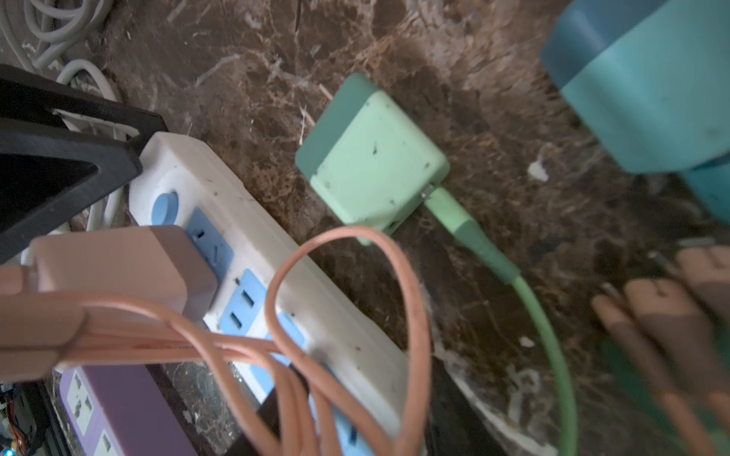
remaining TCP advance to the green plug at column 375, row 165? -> roughly 24 mm
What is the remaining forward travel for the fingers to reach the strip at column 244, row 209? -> roughly 54 mm
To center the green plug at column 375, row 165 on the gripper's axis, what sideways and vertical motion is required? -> right by 5 mm, up by 65 mm
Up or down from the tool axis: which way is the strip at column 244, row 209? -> up
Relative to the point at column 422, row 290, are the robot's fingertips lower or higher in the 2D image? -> lower
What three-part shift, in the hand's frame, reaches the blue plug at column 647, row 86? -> right by 65 mm, up by 88 mm, forward by 2 mm
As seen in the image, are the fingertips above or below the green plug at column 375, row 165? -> below
